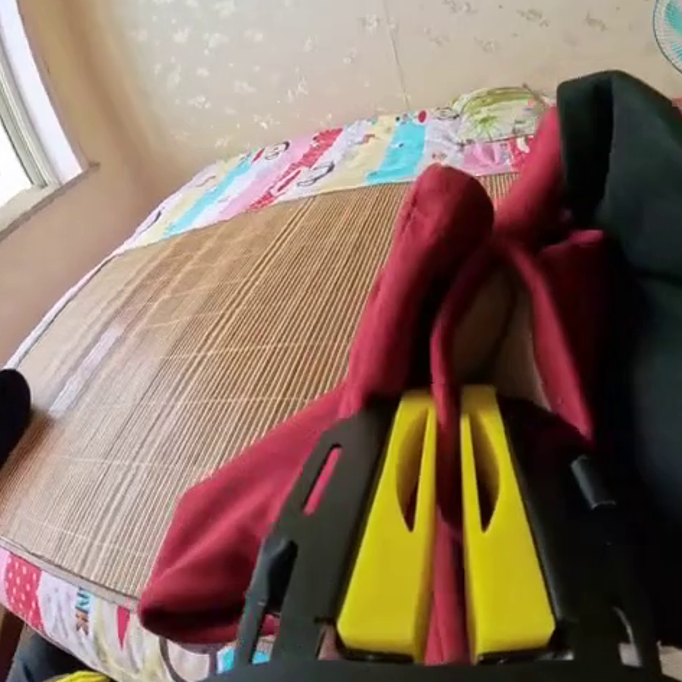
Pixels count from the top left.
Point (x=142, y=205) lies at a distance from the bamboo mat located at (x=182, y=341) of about 1.89 metres.
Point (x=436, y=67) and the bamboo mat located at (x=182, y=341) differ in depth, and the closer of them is the bamboo mat located at (x=182, y=341).
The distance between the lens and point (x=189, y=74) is 1.73 metres.
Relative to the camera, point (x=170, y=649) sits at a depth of 0.28 metres.
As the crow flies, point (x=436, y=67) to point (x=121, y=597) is 1.87 metres.
